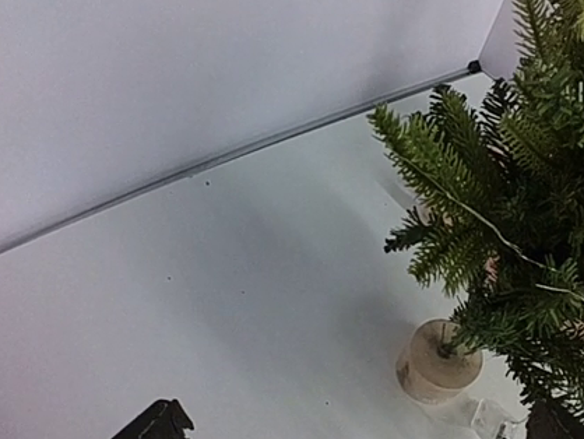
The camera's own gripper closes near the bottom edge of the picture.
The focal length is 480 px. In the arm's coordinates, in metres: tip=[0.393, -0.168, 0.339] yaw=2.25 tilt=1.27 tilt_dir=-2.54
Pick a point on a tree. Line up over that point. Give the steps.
Tree: at (563, 192)
Spot straight below the gripper: below the image
Offset right in the image ≈ 0.095 m
Offset up in the image ≈ 0.110 m
Image right, in the arm's axes = (cos(yaw), sin(yaw)) = (cos(2.25), sin(2.25)) = (-0.628, 0.778)
Image up, in the arm's axes = (-sin(yaw), cos(yaw)) = (-0.778, -0.628)
Move = offset right · image right + offset up · image up = 0.095 · (-0.628, 0.778) + 0.110 · (-0.778, -0.628) = (-0.145, 0.005) m
New position = tip + move = (0.393, -0.168) + (-0.145, 0.005) = (0.248, -0.163) m
Length of the move = √((-0.145)² + 0.005²) = 0.145 m
Lined up before the move (within 0.02 m)? 0.145 ≥ 0.02, so no
